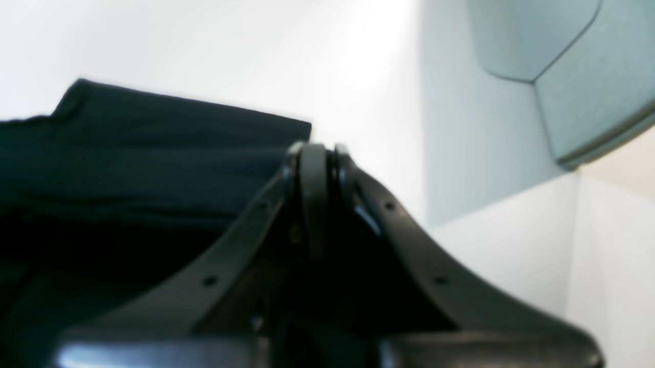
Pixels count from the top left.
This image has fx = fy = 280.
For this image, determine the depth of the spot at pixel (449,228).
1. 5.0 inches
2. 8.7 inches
2
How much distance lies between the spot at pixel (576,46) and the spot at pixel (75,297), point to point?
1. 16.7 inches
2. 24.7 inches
1
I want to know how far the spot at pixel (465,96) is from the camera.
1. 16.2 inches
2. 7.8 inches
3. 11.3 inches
3
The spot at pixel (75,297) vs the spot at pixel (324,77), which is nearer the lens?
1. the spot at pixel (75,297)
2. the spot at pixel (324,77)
1
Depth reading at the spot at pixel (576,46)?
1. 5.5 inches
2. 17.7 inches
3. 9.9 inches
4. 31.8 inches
3
